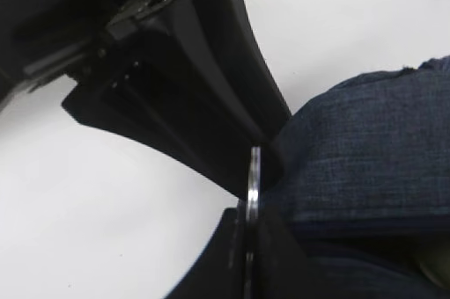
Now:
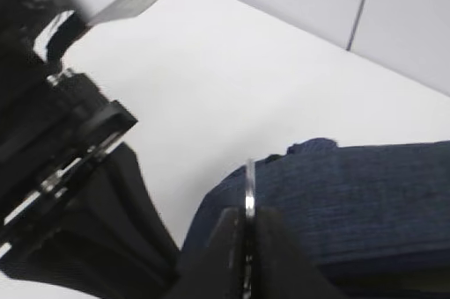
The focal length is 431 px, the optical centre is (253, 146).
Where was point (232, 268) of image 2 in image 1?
on the gripper
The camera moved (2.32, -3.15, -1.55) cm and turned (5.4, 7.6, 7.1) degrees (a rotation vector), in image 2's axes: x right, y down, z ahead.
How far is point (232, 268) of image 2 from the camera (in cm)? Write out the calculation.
Match in image 1: it moves with the camera, so can't triangulate
Depth by eye ≈ 8.7 cm
